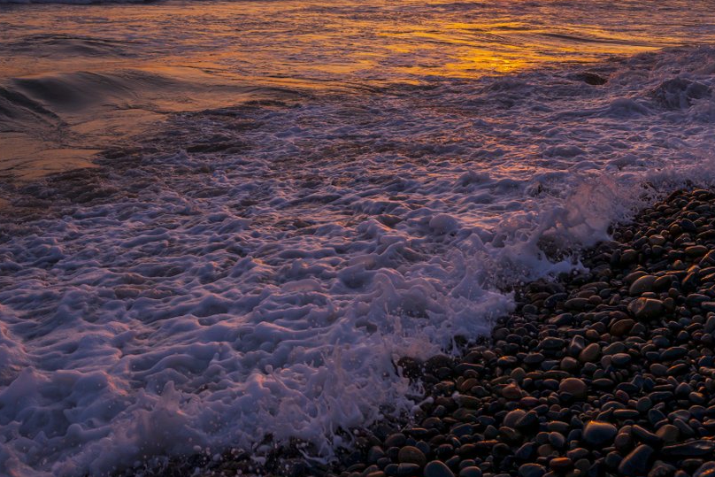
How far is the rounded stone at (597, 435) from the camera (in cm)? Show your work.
Opposite edges: (581, 432), (617, 432)
True span ≈ 17.2 cm
Span in the image = 617 - 581 = 36 px
Focal length ≈ 650 px
Distance from the camera = focal length · true span / span in the image = 650 · 17.2 / 36 = 310.6 cm
